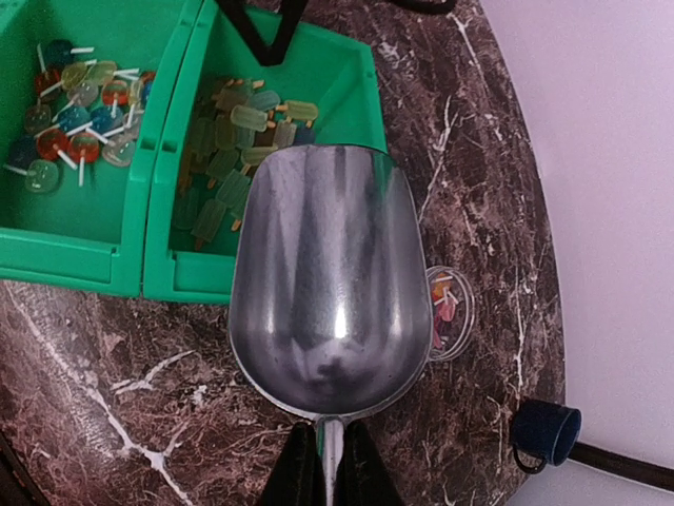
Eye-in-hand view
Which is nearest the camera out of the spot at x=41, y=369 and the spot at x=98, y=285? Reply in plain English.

The spot at x=98, y=285.

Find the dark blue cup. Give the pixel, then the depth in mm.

x=544, y=430, 397 mm

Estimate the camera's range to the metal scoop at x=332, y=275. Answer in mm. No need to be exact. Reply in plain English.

97 mm.

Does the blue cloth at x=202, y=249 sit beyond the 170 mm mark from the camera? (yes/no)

This photo doesn't show any blue cloth.

